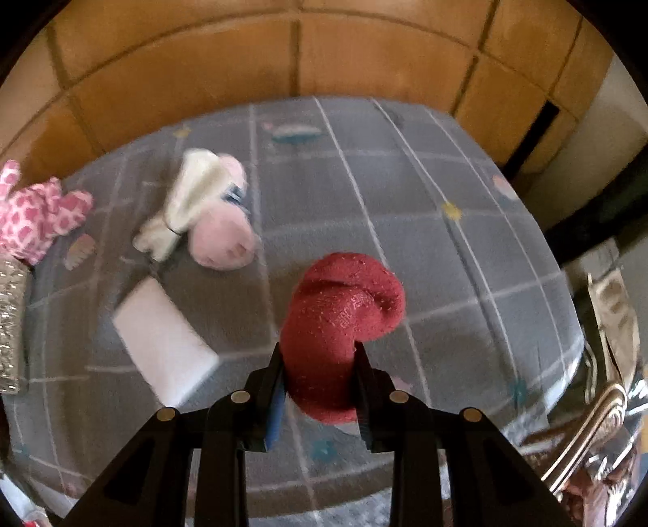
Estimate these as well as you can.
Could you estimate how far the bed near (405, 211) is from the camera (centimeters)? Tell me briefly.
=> About 25.6 centimeters from the camera.
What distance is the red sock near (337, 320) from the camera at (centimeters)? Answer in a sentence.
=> It's 10.5 centimeters away.
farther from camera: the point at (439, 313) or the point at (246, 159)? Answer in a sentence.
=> The farther one is the point at (246, 159).
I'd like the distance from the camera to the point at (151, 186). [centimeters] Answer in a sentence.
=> The camera is 24.8 centimeters from the point at (151, 186).
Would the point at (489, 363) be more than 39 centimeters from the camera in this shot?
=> no
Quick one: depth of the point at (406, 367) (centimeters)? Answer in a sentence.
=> I'd estimate 18.8 centimeters.
